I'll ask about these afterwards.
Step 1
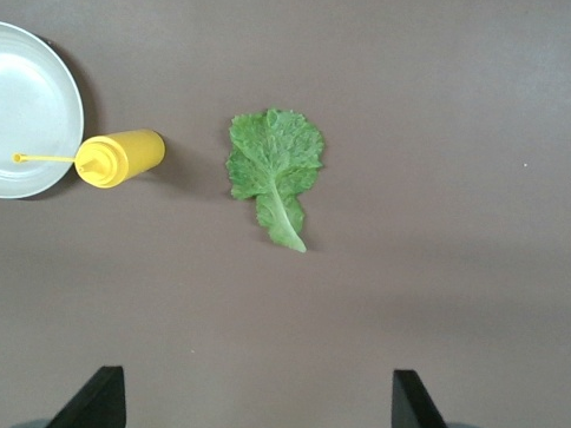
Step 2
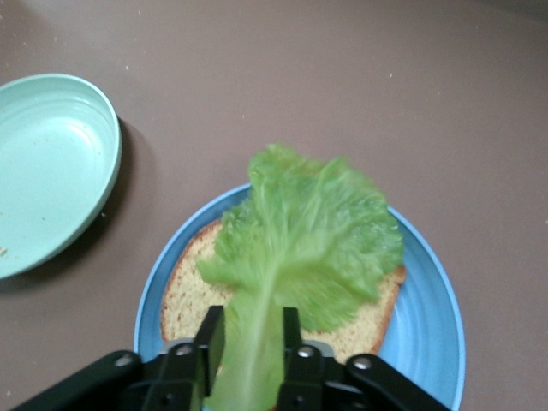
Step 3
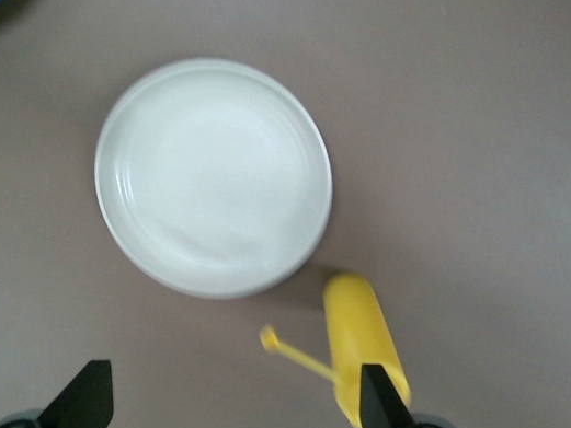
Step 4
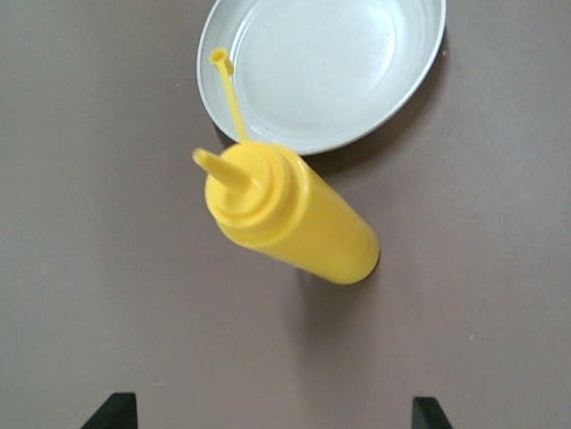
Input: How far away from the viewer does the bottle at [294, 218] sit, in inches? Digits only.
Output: 7.8
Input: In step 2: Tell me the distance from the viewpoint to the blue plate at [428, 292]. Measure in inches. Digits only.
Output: 7.8
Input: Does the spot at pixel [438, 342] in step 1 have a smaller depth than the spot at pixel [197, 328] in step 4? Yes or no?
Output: no
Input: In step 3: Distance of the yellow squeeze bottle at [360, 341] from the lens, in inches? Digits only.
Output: 12.2
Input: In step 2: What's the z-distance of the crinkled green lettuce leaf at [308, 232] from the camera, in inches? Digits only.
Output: 7.7
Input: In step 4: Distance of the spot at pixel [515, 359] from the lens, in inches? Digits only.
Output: 10.5
